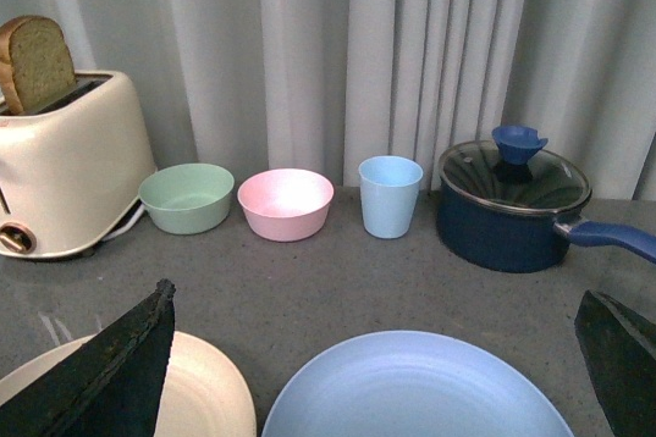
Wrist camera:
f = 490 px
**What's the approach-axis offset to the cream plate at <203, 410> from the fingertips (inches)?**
6.5 inches

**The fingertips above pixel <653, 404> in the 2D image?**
Yes

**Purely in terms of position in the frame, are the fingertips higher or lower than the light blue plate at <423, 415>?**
Higher

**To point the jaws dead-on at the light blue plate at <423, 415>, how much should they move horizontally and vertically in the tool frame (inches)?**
Right: 2.5 inches / down: 10.6 inches

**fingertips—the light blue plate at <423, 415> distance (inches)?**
12.7 inches

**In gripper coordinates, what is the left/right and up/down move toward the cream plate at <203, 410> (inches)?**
Left: 4.3 inches / down: 10.4 inches

